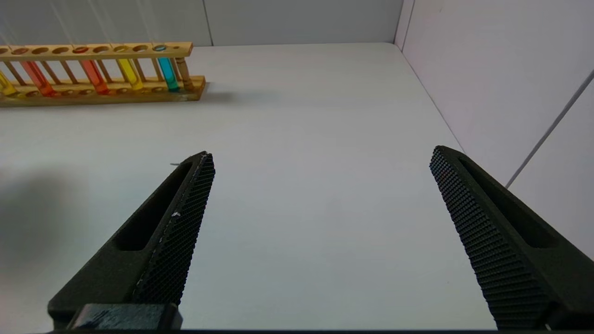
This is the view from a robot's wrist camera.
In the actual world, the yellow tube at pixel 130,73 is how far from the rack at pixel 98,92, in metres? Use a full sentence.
The Euclidean distance from the yellow tube at pixel 130,73 to the rack at pixel 98,92 measures 0.062 m.
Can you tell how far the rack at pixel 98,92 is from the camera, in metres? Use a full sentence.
The estimated depth of the rack at pixel 98,92 from the camera is 0.513 m.
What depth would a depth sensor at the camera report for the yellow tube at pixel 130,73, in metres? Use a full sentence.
Measured from the camera, the yellow tube at pixel 130,73 is 0.519 m away.
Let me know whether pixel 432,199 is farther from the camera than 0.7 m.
No.
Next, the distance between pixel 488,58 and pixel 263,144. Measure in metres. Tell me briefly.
The Euclidean distance from pixel 488,58 to pixel 263,144 measures 0.322 m.
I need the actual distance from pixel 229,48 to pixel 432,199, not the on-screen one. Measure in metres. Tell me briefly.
The 3D distance between pixel 229,48 and pixel 432,199 comes to 0.588 m.
